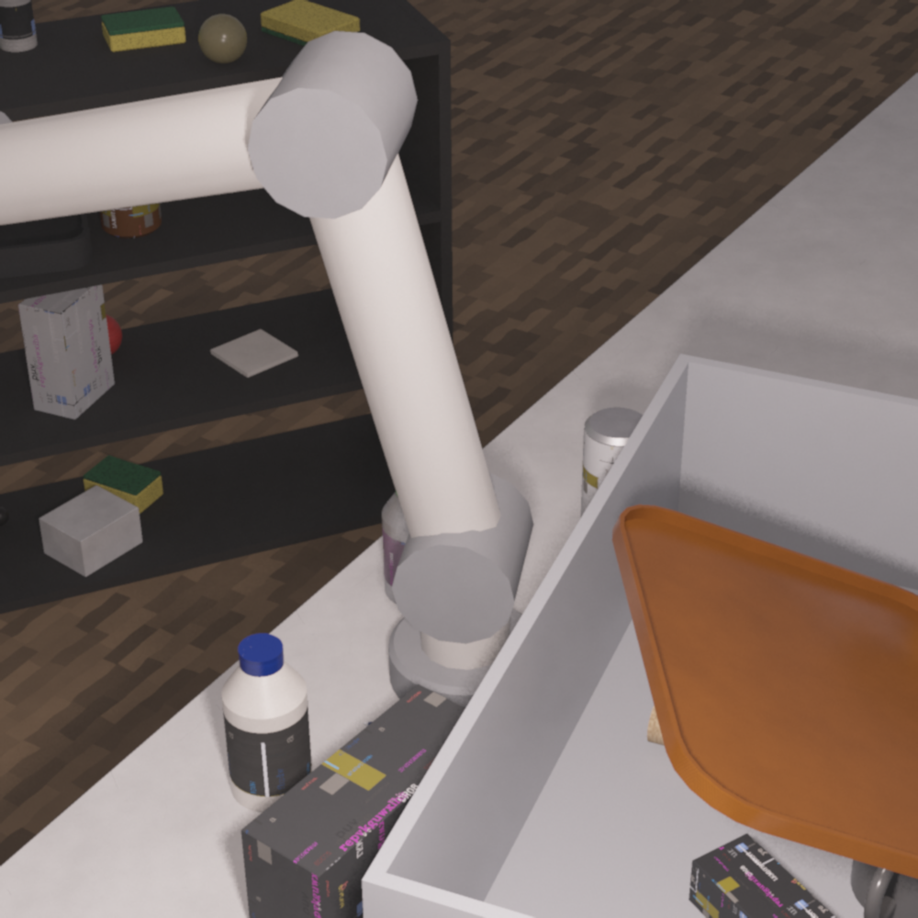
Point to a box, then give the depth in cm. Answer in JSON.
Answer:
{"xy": [343, 813], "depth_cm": 116.7}

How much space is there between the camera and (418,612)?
1.327 m

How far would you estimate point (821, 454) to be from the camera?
4.801 feet

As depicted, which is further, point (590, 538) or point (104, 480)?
point (104, 480)

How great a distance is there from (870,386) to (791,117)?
7.075 feet

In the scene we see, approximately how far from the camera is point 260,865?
116.2 cm

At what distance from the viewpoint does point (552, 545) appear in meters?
1.552

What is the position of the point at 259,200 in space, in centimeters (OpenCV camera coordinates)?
(-25.9, -33.5, 243.9)

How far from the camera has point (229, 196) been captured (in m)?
2.448

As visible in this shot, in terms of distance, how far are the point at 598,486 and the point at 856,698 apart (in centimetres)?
36.1

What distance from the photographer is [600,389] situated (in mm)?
1756

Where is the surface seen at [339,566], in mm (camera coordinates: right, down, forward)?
(-163, 147, 2558)

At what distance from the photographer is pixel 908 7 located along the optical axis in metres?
4.320

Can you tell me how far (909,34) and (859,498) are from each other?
2.962 m

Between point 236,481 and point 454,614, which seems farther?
point 236,481

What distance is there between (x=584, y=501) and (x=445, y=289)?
102.7 centimetres

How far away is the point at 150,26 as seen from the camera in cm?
226.4

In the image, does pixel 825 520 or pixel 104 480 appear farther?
pixel 104 480
